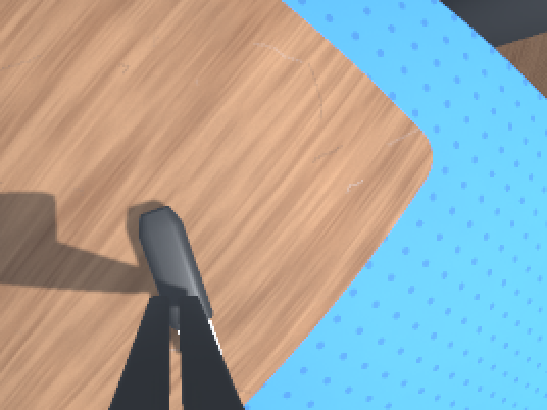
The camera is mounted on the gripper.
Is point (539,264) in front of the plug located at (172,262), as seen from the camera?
Nope.
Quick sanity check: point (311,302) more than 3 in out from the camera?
Yep.
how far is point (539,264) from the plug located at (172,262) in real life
174 mm.
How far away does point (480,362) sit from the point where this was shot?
192 mm.
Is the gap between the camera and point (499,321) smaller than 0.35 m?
Yep.
